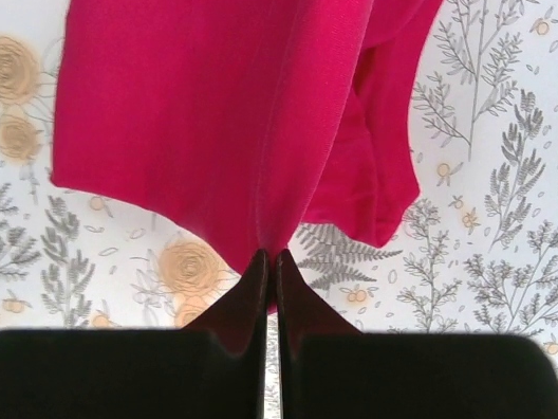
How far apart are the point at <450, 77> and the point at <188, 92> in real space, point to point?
Straight line: 6.6 inches.
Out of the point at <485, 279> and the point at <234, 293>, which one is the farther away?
My answer is the point at <485, 279>.
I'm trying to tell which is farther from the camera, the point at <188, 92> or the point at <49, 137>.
I'd go with the point at <49, 137>.
